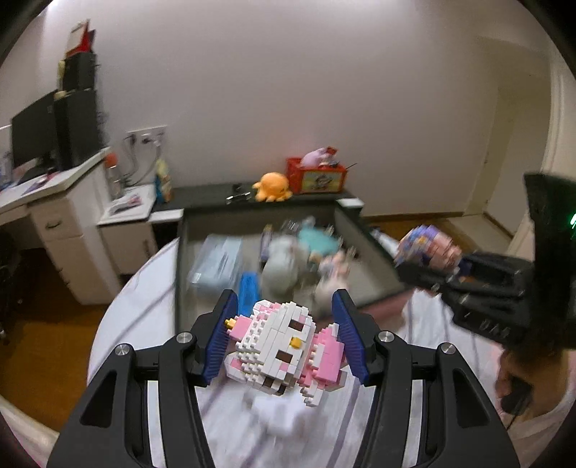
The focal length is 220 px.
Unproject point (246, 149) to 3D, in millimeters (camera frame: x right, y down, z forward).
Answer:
(-215, -522, 1247)

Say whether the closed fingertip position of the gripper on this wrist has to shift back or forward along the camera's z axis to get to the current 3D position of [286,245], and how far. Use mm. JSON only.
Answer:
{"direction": "forward", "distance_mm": 154}

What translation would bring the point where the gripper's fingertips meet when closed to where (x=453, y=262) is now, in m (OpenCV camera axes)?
(0.136, -0.014, 0.006)

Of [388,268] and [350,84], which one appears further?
[350,84]

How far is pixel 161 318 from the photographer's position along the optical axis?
22.7cm

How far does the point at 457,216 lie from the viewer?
2441mm

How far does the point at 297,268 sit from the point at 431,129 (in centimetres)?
210.6

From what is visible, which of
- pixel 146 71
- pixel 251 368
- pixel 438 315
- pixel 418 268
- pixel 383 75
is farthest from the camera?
pixel 383 75

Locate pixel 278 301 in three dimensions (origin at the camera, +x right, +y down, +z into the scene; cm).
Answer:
(-0.5, 8.2, 27.3)

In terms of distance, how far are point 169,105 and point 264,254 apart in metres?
1.14

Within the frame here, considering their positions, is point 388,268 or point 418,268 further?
point 388,268

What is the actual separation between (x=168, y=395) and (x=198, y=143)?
1.31m

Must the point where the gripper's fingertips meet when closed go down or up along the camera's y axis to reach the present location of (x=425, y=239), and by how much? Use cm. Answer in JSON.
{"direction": "up", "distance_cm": 3.2}

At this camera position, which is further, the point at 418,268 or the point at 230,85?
the point at 230,85

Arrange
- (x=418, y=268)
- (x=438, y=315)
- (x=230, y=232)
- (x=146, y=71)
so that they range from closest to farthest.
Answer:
(x=418, y=268) → (x=438, y=315) → (x=230, y=232) → (x=146, y=71)

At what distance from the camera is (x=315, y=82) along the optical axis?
1105 mm

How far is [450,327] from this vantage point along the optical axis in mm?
238

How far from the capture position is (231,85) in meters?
0.99

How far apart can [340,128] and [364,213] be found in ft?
2.61

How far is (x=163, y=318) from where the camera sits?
0.745 ft

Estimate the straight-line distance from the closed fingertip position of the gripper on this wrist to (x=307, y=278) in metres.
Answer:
0.16

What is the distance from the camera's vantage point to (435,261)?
13.8cm

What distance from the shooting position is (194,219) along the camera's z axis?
0.34 m

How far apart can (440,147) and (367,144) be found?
3.256 feet

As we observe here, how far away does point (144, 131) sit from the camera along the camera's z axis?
96.6 cm

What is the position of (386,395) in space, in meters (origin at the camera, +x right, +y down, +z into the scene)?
(0.031, 0.048, 0.049)

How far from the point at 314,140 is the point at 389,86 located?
30.14 inches
